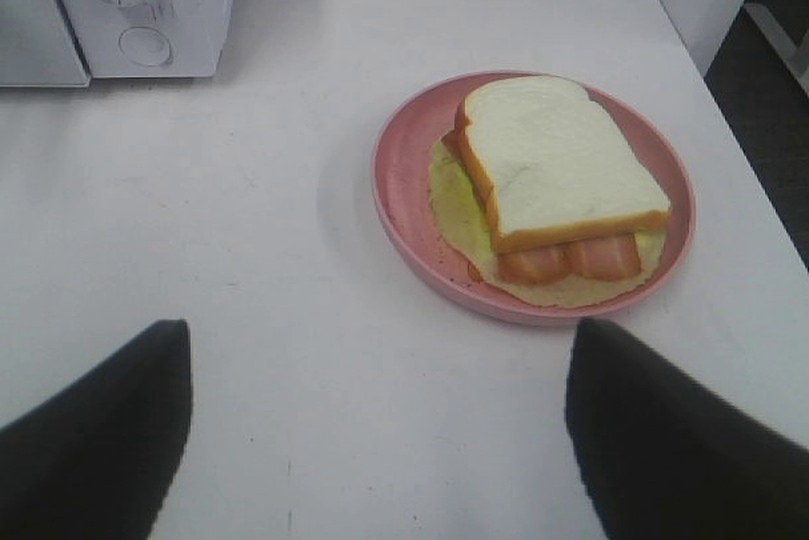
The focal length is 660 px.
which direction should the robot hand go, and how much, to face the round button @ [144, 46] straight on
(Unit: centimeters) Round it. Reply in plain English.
16 cm to the left and 0 cm up in the end effector's frame.
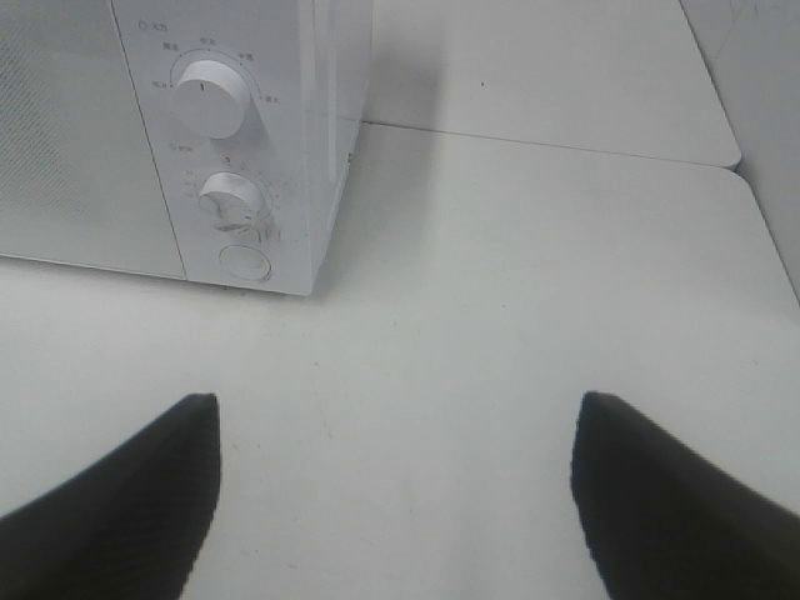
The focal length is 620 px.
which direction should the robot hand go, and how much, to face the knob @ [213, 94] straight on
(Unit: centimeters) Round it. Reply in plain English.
9 cm to the left and 4 cm up in the end effector's frame.
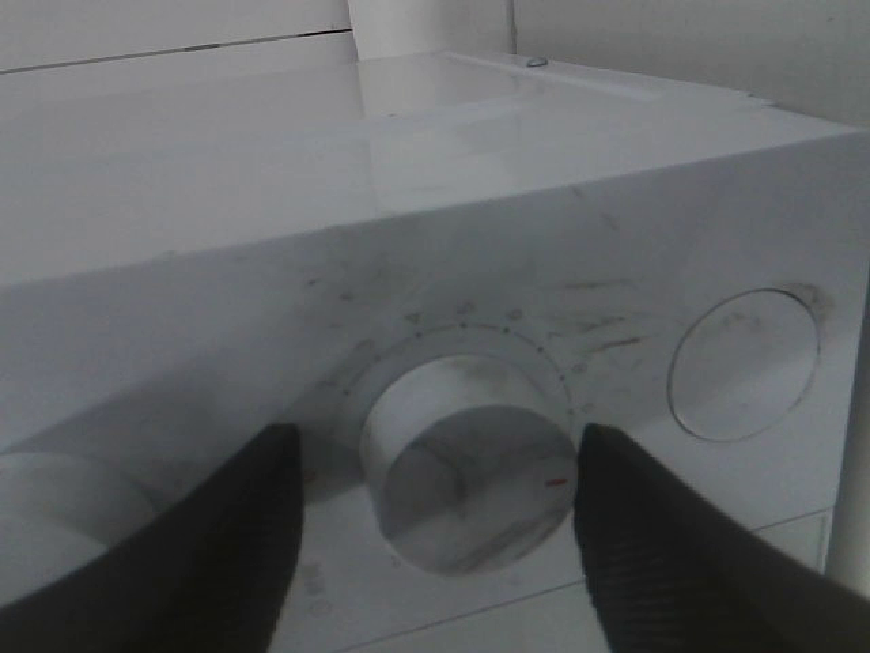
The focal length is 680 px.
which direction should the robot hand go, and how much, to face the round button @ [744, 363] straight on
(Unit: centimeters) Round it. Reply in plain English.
6 cm to the right and 1 cm up in the end effector's frame.
